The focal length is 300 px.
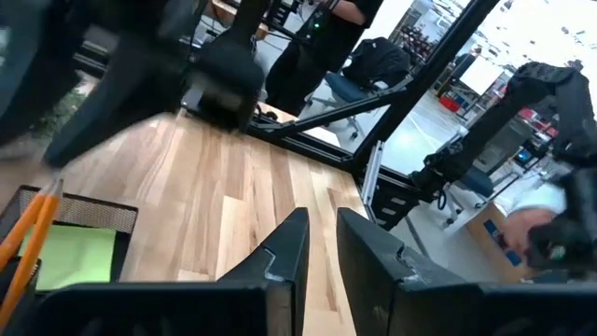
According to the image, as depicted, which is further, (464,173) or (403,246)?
(464,173)

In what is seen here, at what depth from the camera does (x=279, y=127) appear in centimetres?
65.0

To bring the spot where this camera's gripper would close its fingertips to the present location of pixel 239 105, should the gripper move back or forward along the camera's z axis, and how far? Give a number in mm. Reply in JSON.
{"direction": "forward", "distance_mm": 104}

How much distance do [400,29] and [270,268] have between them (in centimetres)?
442.2

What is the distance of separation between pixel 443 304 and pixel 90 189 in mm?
421

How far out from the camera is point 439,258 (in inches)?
91.27

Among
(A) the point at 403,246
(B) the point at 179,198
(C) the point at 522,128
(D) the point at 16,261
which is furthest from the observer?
(C) the point at 522,128

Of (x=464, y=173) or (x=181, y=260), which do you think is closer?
(x=181, y=260)

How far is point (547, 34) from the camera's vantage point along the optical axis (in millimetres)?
4180

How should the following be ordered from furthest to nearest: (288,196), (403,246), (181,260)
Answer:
(288,196)
(181,260)
(403,246)

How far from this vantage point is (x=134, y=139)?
46.5 centimetres

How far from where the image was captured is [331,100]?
124.23 inches

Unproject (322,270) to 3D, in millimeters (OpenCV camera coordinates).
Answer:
(33, 151, 460)

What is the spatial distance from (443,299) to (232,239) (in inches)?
15.67

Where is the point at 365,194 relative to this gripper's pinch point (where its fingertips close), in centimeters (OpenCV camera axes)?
(13.5, 3.5, 57.2)

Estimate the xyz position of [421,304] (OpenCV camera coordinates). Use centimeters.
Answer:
(2.0, 2.2, 4.9)

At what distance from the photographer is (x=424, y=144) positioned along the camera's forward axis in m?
3.598

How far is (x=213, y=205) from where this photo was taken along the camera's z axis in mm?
445

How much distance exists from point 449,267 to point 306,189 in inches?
83.94

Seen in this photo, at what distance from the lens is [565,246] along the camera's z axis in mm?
373

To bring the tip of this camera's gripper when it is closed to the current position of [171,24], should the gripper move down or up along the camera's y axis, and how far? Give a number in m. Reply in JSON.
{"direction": "up", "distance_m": 0.111}

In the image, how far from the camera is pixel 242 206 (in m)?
0.475

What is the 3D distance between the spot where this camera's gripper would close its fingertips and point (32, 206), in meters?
0.196

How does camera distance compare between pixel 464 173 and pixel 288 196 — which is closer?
pixel 288 196

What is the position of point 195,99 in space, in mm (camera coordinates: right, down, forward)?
(-206, -140, 592)

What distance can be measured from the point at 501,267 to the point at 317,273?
278.6cm
